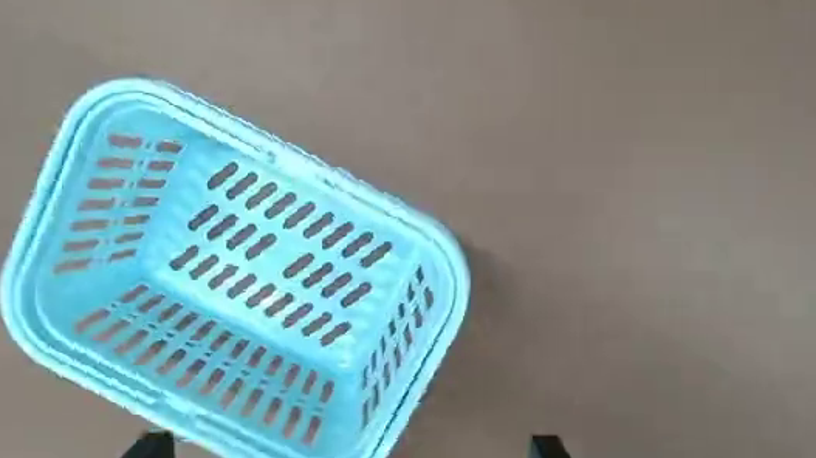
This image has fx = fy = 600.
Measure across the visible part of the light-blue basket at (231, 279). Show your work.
Real size ≈ 32.1 cm
Edges: (35, 190), (427, 386)
Size in pixels = √((427 − 35)² + (386 − 190)²) = 438 px
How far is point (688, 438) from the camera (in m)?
0.63
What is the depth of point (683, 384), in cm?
62.4
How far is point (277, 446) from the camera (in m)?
0.48
